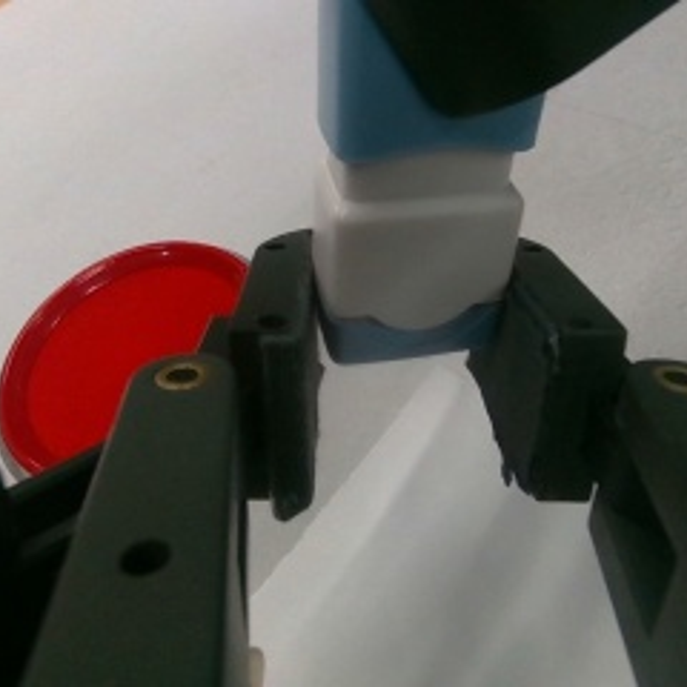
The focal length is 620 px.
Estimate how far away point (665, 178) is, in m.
0.181
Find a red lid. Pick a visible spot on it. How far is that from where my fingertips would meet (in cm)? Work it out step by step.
Where the fingertips would meet: at (382, 316), depth ≈ 10.8 cm
Red lid: at (130, 313), depth ≈ 17.3 cm
Ahead = object depth − fingertip depth = 17.3 − 10.8 = 6.5 cm
Right of the fingertips ≈ -6.7 cm
Down from the fingertips ≈ -0.4 cm
Straight-line distance = √(ahead² + right² + down²) = √(6.5² + (-6.7)² + (-0.4)²) = 9.3 cm
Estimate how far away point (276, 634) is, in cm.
13.1
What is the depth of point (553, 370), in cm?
7.8
